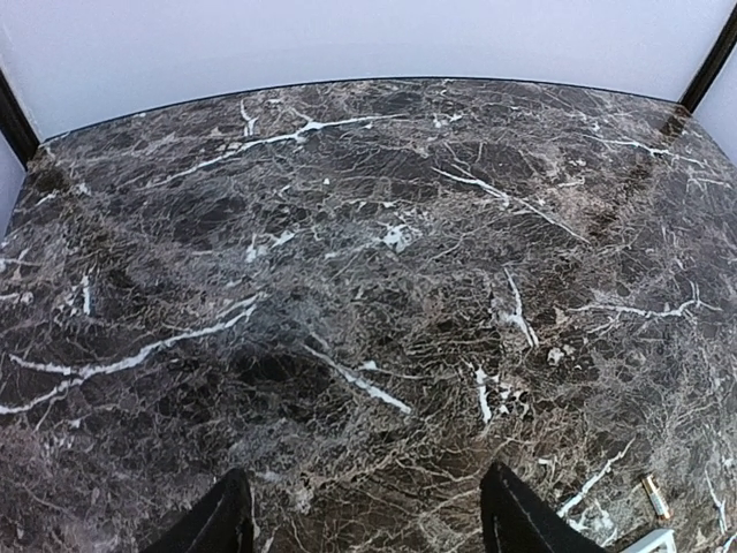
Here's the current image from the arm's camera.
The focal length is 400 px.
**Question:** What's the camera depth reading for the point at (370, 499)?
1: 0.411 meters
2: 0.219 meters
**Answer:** 2

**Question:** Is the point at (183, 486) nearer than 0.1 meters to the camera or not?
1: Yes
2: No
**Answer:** 2

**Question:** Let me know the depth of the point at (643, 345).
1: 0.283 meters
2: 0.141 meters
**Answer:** 1

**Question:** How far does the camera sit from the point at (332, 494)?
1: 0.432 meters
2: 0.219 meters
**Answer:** 2

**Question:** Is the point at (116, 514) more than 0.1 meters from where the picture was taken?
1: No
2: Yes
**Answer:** 2

